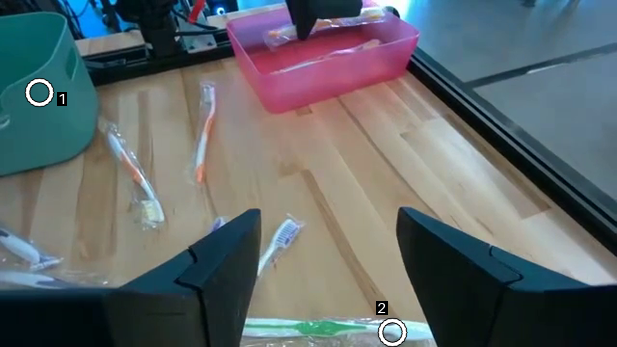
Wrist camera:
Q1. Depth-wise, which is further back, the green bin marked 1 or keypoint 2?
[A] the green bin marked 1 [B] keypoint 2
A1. [A]

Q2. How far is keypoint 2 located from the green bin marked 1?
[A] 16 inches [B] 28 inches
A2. [A]

